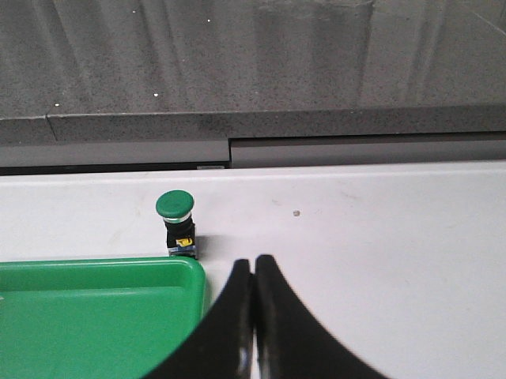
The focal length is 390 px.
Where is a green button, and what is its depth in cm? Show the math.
Location: (175, 204)
Opposite edges: (156, 204), (193, 204)
Size in pixels = 193 - 156 = 37 px
Actual size: about 3.7 cm
Depth = focal length * actual size / size in pixels = 390 * 3.7 / 37 = 39.0 cm
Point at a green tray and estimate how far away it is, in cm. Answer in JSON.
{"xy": [104, 319], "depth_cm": 38.4}
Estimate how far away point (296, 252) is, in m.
0.441
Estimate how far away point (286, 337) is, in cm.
7.3
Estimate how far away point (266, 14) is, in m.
0.789
